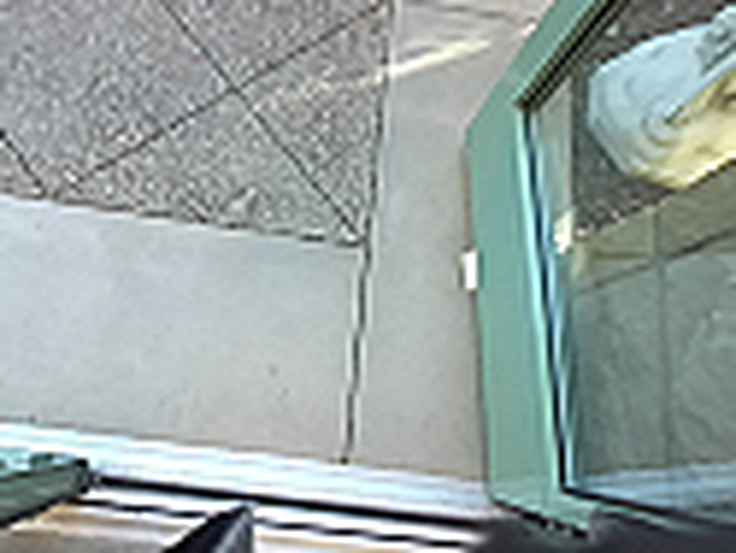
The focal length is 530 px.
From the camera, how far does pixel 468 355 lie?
4.153 ft

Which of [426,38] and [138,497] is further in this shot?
[426,38]

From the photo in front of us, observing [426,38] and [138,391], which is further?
[426,38]

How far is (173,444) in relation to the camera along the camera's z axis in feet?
3.723

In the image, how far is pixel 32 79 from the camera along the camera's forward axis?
1.284 m

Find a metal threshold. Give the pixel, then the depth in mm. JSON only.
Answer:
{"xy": [226, 479], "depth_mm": 1123}

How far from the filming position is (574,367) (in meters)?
0.940

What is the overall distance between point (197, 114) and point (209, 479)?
87.0cm

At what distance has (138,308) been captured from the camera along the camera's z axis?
1.191 metres

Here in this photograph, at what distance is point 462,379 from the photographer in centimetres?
125.0

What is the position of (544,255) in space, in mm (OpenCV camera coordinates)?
(338, -40, 1030)

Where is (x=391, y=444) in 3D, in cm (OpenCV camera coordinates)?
(5.2, 37.6, 119.2)

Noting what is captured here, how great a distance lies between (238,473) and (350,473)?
23.9 cm

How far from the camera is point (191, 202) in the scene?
49.91 inches

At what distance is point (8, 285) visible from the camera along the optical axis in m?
1.165

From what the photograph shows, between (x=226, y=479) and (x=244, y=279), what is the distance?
443mm

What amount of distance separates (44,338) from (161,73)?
2.320ft
